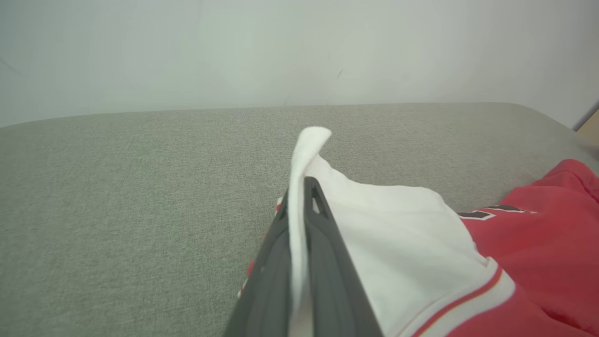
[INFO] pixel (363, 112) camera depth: 37.1 centimetres
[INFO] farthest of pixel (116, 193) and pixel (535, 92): Pixel (535, 92)
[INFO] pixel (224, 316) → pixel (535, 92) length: 107.9 centimetres
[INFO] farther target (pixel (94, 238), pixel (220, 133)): Pixel (220, 133)
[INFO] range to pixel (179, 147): 24.5 centimetres
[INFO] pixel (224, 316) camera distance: 13.4 centimetres
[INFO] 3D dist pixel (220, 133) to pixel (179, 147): 4.9 centimetres
